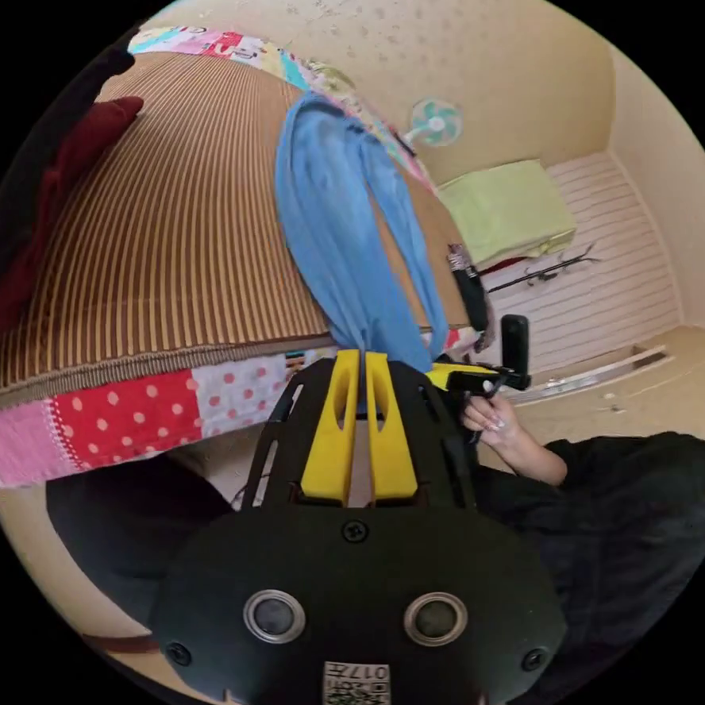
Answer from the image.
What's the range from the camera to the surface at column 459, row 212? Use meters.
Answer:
It's roughly 1.69 m from the lens.
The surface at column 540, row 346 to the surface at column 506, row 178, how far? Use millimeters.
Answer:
I get 1718 mm.
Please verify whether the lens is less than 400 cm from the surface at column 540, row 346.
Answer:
yes
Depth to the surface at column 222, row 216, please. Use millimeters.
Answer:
That's 208 mm.
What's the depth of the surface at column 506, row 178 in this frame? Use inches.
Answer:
53 in or so.
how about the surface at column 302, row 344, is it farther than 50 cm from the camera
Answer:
no
